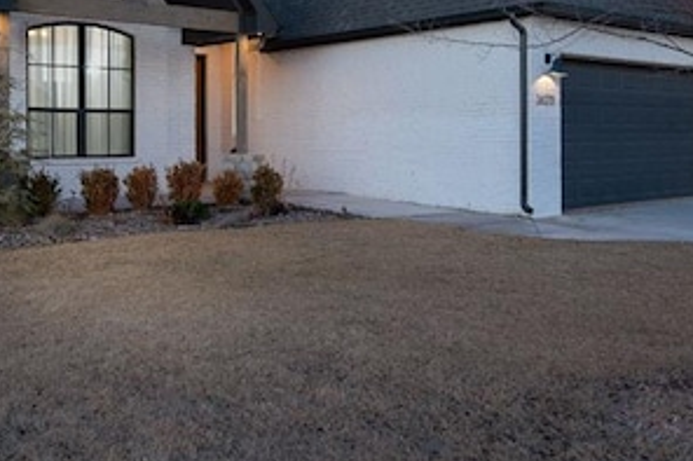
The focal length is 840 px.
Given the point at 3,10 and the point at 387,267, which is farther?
the point at 3,10

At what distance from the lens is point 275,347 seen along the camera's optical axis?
5.64 m

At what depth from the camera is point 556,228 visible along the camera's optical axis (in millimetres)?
12190

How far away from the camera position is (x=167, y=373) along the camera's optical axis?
5080 millimetres

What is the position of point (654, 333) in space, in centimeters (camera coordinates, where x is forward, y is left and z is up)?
(620, -216, -70)

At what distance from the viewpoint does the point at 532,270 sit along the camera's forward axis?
8.58 m

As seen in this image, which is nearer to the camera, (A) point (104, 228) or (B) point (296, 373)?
(B) point (296, 373)

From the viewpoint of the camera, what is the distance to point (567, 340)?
5.95 metres

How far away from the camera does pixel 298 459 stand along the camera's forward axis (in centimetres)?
389

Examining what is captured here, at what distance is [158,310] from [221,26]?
854cm

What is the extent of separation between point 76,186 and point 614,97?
32.2 ft

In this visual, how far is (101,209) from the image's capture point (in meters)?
12.3

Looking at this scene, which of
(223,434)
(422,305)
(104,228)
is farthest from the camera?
(104,228)

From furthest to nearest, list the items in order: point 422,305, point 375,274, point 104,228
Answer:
1. point 104,228
2. point 375,274
3. point 422,305

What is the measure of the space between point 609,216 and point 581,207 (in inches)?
34.3

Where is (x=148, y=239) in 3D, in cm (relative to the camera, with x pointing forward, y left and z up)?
(1035, 248, -10)

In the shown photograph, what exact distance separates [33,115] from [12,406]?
10.5 metres

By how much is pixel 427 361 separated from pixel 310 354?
0.74 metres

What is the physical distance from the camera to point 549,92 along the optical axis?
1345 cm

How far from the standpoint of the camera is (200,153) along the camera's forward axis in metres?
17.9

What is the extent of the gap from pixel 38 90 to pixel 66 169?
145 cm

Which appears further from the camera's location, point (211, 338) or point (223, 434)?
point (211, 338)

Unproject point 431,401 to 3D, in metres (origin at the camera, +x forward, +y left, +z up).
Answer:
(4.68, -0.45, -0.90)
